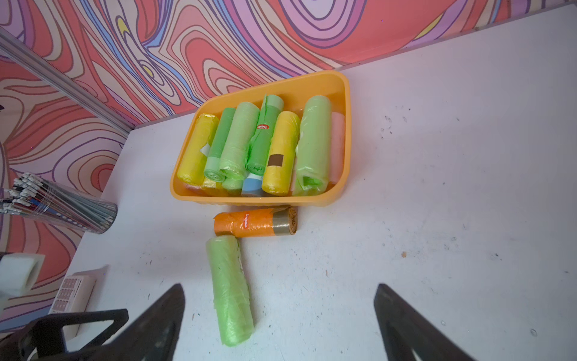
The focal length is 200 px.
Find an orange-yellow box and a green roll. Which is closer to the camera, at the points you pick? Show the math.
Orange-yellow box: pixel (327, 83), depth ≈ 39.7 cm
Green roll: pixel (223, 250), depth ≈ 33.5 cm
Depths: 33.5 < 39.7
Answer: green roll
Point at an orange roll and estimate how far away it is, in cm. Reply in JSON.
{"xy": [265, 222], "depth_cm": 33.8}
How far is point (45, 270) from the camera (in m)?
0.541
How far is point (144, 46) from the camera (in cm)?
51.3
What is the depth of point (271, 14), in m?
0.432
